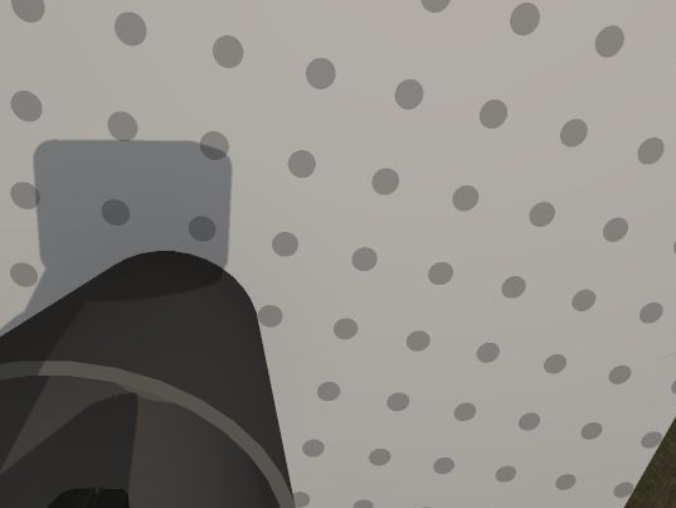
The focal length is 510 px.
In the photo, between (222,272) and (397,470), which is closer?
(222,272)

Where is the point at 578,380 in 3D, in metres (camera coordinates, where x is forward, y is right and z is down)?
(0.202, 0.094, 0.049)

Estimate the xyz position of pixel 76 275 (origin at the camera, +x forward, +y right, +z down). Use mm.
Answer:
(168, -88, 7)

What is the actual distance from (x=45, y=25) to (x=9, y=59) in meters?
0.01

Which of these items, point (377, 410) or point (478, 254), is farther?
point (377, 410)

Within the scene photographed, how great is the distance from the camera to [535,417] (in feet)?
0.68

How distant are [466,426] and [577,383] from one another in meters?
0.05

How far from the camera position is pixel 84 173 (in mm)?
156

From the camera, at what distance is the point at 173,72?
148 mm

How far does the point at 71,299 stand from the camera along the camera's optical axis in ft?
0.40

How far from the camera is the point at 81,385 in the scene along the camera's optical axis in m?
0.17

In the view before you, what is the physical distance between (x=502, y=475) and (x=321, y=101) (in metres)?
0.17

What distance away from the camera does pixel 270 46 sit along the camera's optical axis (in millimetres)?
148

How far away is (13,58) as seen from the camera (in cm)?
14.3

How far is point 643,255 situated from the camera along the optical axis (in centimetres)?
18.4

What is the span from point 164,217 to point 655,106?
0.16 metres

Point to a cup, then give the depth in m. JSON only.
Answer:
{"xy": [111, 427], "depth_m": 0.168}
